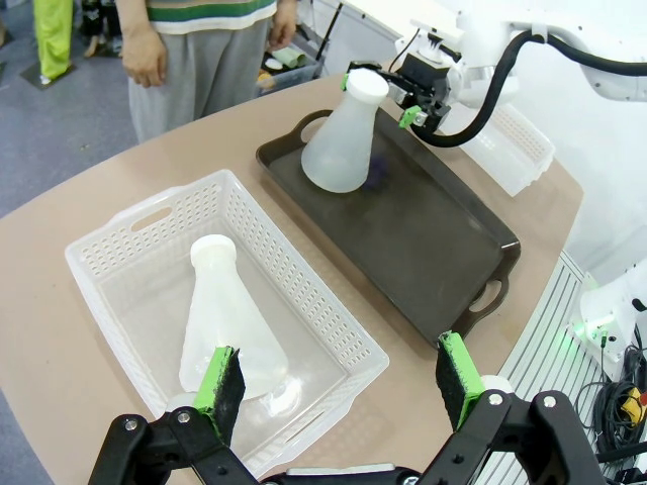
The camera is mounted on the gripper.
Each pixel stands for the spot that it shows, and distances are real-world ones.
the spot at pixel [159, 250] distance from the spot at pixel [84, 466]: 10.7 in
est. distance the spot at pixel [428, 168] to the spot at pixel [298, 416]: 18.1 in
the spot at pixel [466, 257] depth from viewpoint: 21.6 in
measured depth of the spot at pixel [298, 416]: 14.6 in
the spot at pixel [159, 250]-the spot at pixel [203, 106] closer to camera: The spot at pixel [159, 250]
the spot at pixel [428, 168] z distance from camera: 24.4 in
